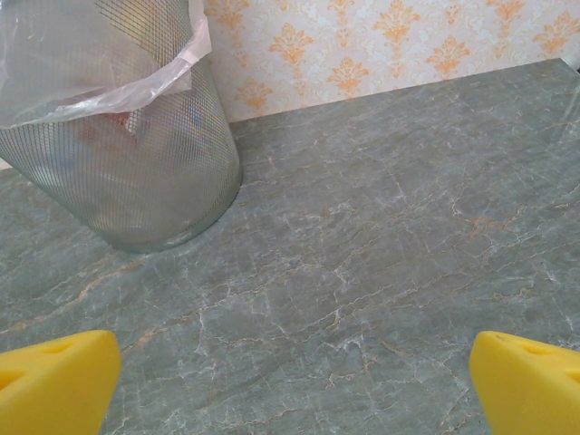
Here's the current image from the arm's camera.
**Which is farther out, pixel (149, 334) or pixel (530, 333)? Reply in plain English.**
Of pixel (149, 334) and pixel (530, 333), the more distant from the viewpoint is pixel (149, 334).

**What's the camera depth reading for pixel (543, 140)? Reply in plain English.**
Pixel (543, 140) is at a depth of 0.413 m.

**Estimate the camera's range to pixel (49, 360). Reply in plain English.**
Pixel (49, 360) is at a depth of 0.073 m.

**In this image, is pixel (334, 106) over 0.4 m away from the camera? Answer yes or no.**
Yes

**I'd like the distance from the camera to pixel (537, 294). Reply in plain English.**
From the viewpoint of this photo, pixel (537, 294) is 0.306 m away.

**How far back from the lens is pixel (128, 167)? Reply in plain English.**
From the viewpoint of this photo, pixel (128, 167) is 0.327 m away.

**Find the distance between pixel (334, 106) and pixel (149, 334). Reply in plain English.**
The Euclidean distance from pixel (334, 106) to pixel (149, 334) measures 0.397 m.

